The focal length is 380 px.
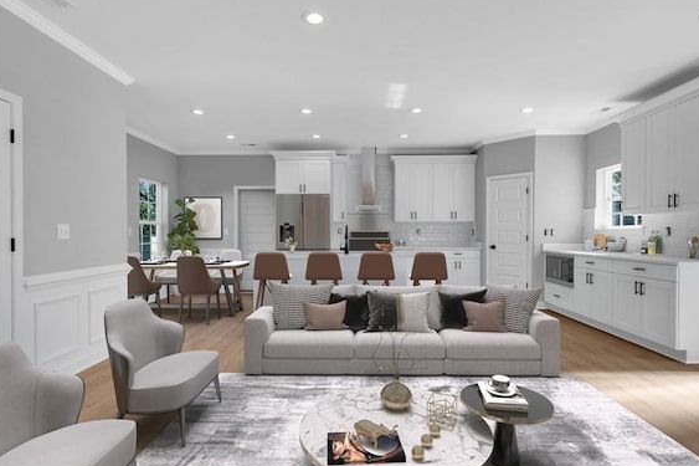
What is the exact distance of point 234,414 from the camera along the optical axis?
2.59 metres

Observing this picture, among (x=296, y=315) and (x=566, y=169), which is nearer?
(x=296, y=315)

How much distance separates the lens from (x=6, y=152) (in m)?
2.74

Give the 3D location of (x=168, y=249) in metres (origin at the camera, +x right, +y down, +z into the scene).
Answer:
(-3.48, 0.31, 7.32)

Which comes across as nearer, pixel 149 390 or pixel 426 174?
pixel 149 390

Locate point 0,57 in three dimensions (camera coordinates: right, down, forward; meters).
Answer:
(-2.45, -1.23, 2.70)

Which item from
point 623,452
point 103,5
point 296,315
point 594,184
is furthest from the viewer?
point 594,184

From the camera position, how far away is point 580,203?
6.02 m

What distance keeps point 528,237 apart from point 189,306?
5442mm

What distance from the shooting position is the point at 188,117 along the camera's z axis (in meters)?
5.38

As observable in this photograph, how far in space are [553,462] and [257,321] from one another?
7.46 ft

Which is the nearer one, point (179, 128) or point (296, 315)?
point (296, 315)

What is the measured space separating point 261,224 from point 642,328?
249 inches

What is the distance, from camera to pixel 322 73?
3857mm

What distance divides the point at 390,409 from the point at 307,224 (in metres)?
5.20

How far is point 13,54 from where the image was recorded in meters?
2.79

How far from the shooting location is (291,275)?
5.29 metres

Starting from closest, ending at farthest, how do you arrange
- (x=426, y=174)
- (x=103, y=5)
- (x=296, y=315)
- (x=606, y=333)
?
(x=103, y=5)
(x=296, y=315)
(x=606, y=333)
(x=426, y=174)

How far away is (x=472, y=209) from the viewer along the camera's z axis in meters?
7.18

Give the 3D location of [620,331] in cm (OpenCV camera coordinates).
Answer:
(316, 115, 444)

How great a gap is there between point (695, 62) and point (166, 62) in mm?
5002

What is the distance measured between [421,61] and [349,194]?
4.05 meters

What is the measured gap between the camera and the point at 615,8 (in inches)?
108
